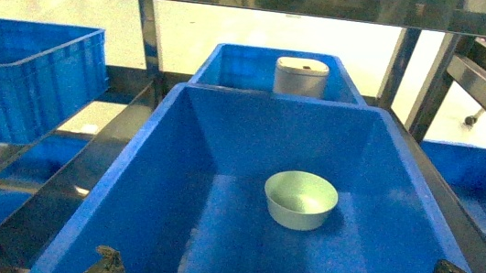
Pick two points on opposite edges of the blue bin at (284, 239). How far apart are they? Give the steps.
True size ≈ 36.1 cm
Endpoints: (56, 238), (454, 240)
Size in pixels = √((454 - 56)² + (240 - 238)²) = 398 px
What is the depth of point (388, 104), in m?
0.978
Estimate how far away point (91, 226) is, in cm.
33.0
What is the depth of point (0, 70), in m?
0.661
